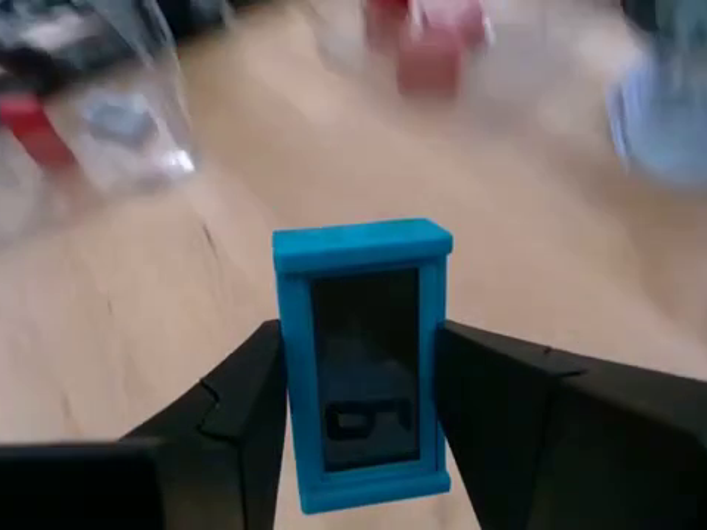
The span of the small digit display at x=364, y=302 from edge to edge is 2.1 cm.
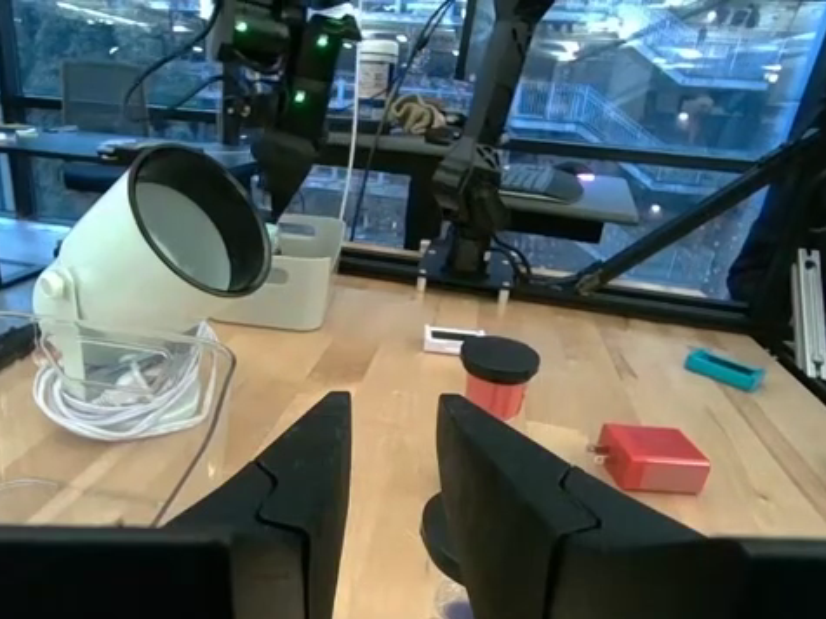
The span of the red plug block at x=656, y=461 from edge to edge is 4.6 cm.
